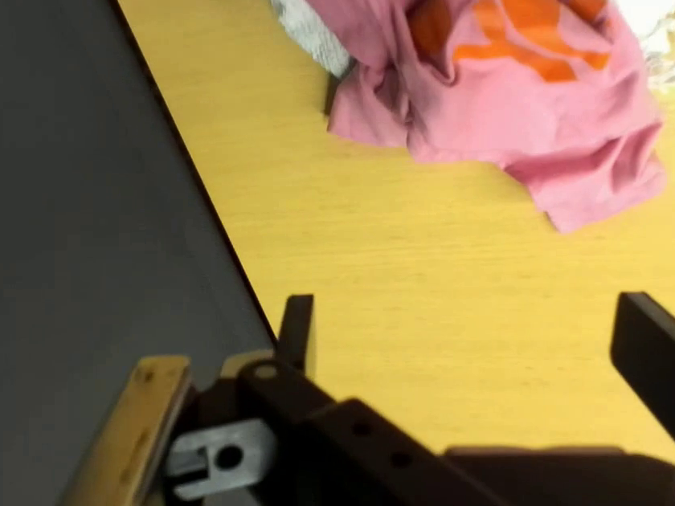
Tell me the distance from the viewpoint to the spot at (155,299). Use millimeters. About 514 mm
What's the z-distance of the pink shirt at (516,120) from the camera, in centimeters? About 36.8 cm
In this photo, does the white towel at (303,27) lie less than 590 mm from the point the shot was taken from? Yes
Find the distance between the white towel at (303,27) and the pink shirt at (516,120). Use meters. About 0.155 m
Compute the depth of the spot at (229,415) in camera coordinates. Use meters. About 0.111 m
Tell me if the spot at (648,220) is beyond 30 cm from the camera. Yes
